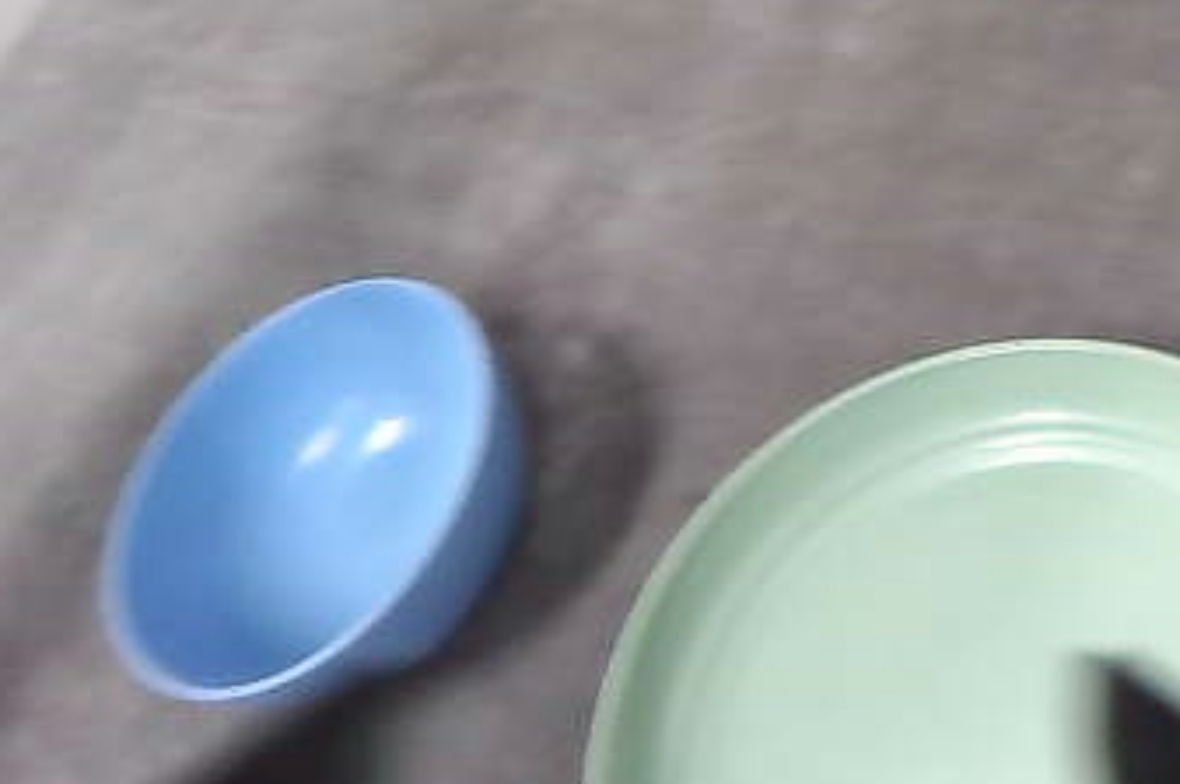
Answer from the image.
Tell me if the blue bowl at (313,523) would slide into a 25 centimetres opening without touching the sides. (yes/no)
yes
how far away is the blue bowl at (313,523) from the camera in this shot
approx. 51.4 centimetres
